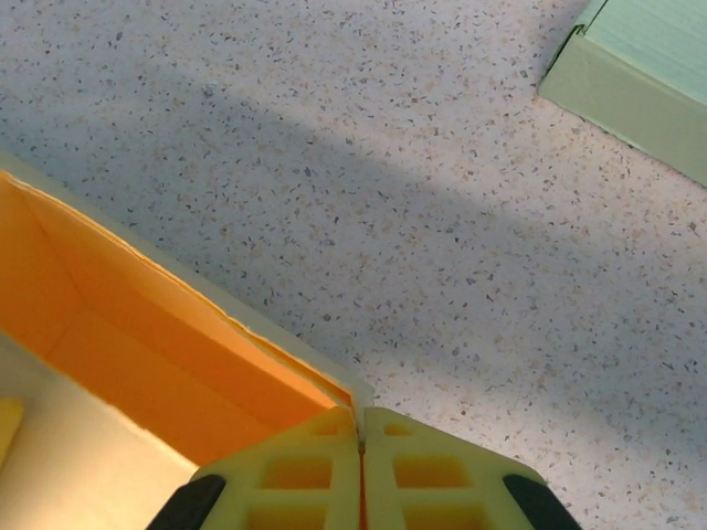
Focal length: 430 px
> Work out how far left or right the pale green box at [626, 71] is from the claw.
right: 11.4 centimetres
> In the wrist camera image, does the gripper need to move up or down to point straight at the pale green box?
up
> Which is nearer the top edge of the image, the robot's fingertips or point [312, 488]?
the robot's fingertips
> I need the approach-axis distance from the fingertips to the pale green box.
13.3 centimetres
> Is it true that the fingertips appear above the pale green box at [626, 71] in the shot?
no
